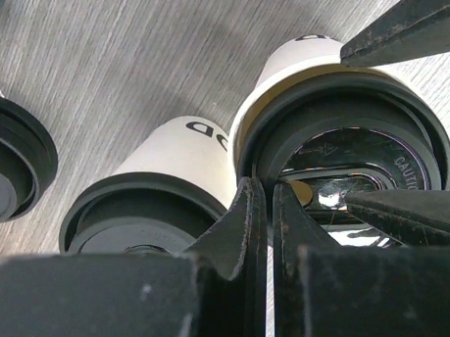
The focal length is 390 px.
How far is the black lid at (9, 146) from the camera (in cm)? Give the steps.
Physical size ≈ 8.2 cm
Endpoints: (9, 101), (9, 219)
Size in the image = 219 - 101 = 118 px
Depth = focal length * physical size / size in the image = 390 * 8.2 / 118 = 27.1 cm
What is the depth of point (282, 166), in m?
0.139
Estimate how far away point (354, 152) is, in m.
0.141
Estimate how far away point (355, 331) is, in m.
0.030
